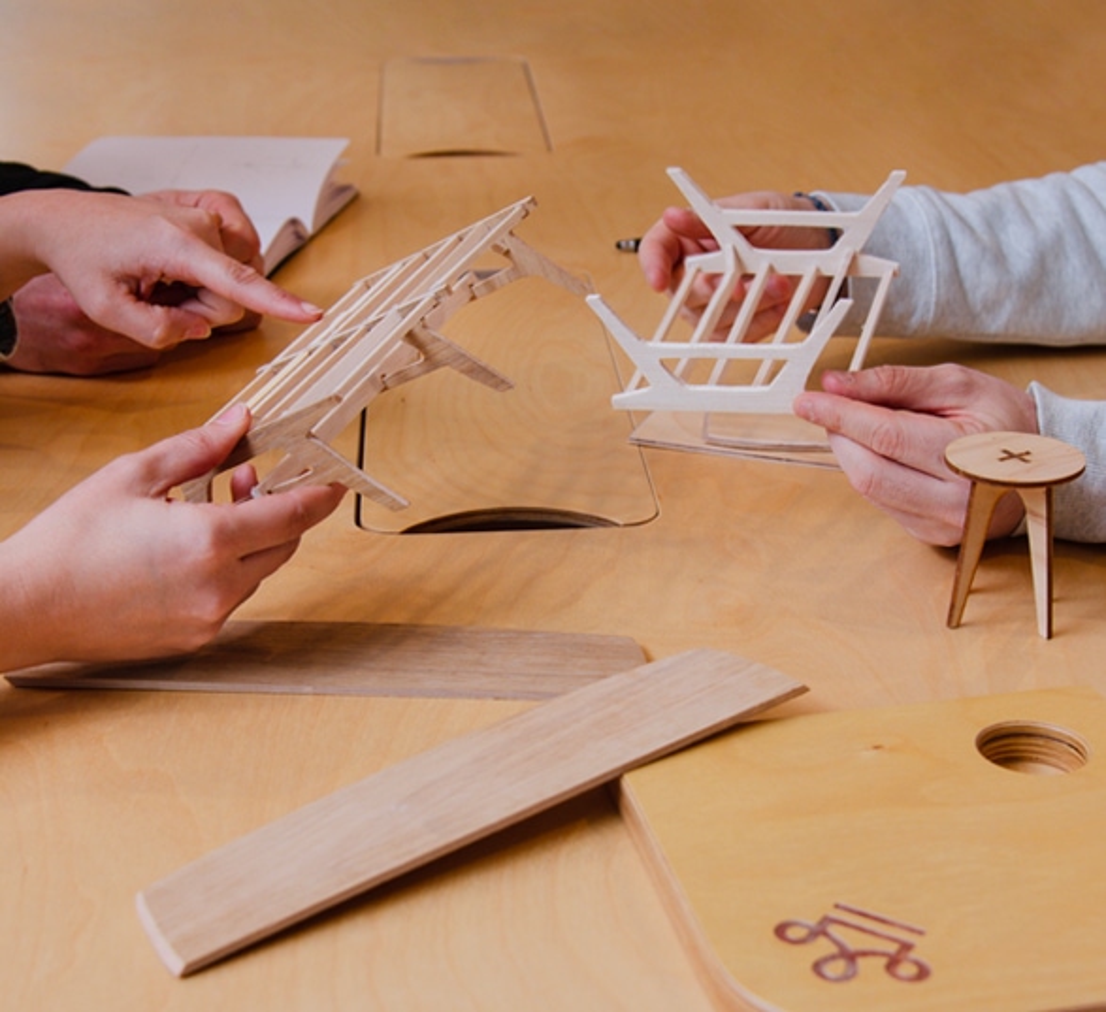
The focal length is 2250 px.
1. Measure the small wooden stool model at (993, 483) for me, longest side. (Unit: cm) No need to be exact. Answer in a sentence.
I'd guess 11 cm.
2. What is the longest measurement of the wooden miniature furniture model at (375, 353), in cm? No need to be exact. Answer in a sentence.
My estimate is 24 cm.
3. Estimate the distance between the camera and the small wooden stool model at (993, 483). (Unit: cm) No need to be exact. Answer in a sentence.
The camera is 113 cm from the small wooden stool model at (993, 483).
